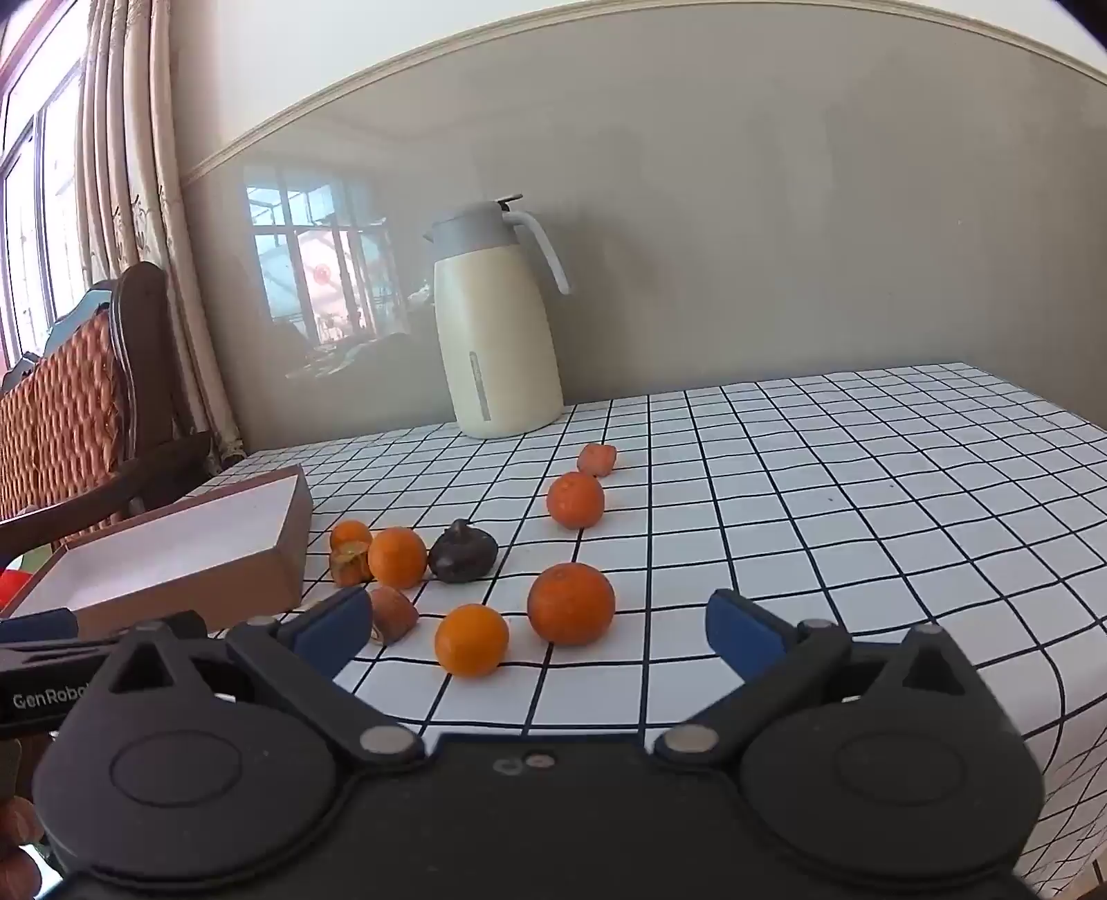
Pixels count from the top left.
The box seen at <205, 536>, when compared with the cream thermos jug in the photo, sits on the left.
In image terms, the vertical direction the cream thermos jug must move to reach the dark wrinkled fruit seen at <463, 554> is down.
Pushing the box seen at <205, 536> to the orange seen at <470, 639> moves it, in depth from the camera, closer
Sliding the box seen at <205, 536> over to the cream thermos jug would move it in the image in this vertical direction: up.
The box seen at <205, 536>, when compared with the dark wrinkled fruit seen at <463, 554> in the photo, sits on the left.
toward the cream thermos jug, the camera-relative depth direction for the dark wrinkled fruit seen at <463, 554>: farther
If the robot picked up the orange seen at <470, 639>, it would carry it to the box seen at <205, 536> by moving it to the left in the frame.
